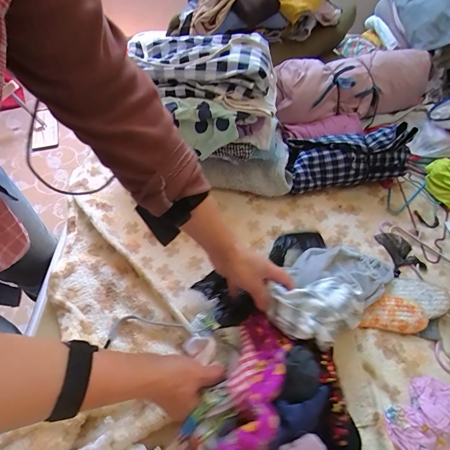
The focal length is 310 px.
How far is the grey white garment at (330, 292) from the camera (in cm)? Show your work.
Opposite edges: (284, 334), (365, 254)
Actual span ≈ 18.9 cm
Span in the image = √((365 − 284)² + (334 − 254)²) = 114 px
Distance = focal length × actual span ÷ span in the image = 310 × 18.9 ÷ 114 = 51.4 cm
